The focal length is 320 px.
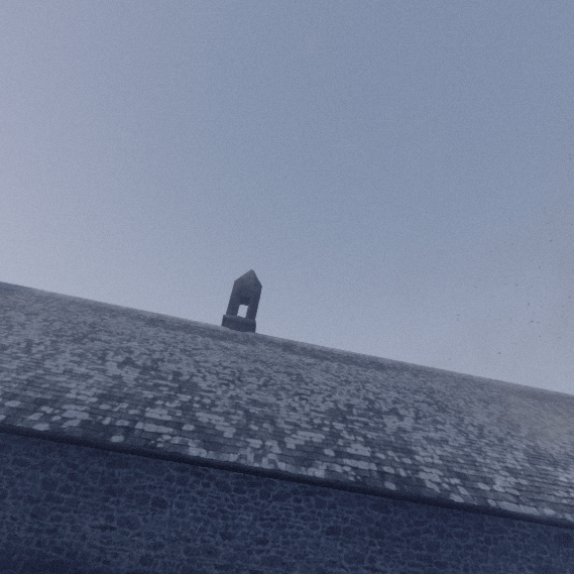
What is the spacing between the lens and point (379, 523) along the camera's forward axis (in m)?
9.08

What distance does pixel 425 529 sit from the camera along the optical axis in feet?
30.1

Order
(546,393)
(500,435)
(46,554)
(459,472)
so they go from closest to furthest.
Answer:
(46,554)
(459,472)
(500,435)
(546,393)

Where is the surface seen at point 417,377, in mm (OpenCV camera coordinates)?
(6905, 4878, 17150)

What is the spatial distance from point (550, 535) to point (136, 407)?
13.1m

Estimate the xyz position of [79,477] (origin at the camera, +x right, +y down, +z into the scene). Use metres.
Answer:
(-5.46, 5.04, 8.52)

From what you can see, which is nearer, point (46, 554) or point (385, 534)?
point (46, 554)

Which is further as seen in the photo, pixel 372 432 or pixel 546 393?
pixel 546 393

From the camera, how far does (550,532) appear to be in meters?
9.62

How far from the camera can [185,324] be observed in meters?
17.2

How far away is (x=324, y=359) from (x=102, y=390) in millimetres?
10289

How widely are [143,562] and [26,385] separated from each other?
20.8 feet

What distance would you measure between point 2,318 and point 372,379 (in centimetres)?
1670

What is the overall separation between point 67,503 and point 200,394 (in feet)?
14.9

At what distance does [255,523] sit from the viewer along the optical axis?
28.4 ft

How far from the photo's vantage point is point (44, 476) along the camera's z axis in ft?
27.6

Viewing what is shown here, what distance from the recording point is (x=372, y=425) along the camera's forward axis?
1215cm

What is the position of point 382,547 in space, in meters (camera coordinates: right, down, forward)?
(2.61, 7.11, 8.83)

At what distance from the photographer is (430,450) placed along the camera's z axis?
11425mm

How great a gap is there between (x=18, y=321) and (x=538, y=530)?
20114 mm

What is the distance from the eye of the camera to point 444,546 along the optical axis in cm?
905

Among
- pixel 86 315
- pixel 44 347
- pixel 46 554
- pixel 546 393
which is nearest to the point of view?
pixel 46 554

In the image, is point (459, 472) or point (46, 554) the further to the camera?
point (459, 472)
